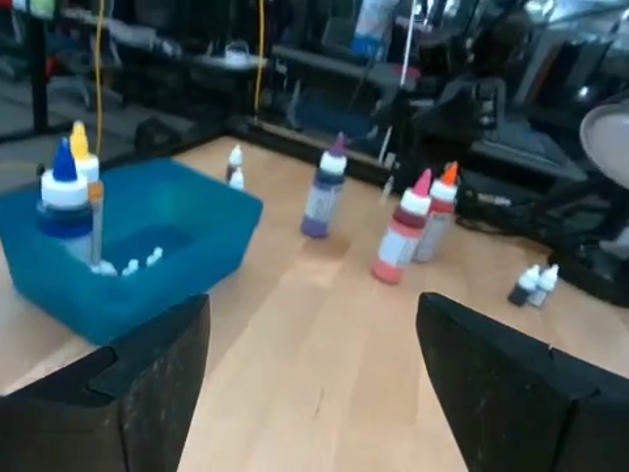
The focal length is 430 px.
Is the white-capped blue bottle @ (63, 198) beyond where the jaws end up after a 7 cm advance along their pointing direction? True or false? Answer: True.
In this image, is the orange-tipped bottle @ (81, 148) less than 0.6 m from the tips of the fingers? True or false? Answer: True.
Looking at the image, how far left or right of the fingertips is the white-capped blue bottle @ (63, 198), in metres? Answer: Left: 0.148 m.
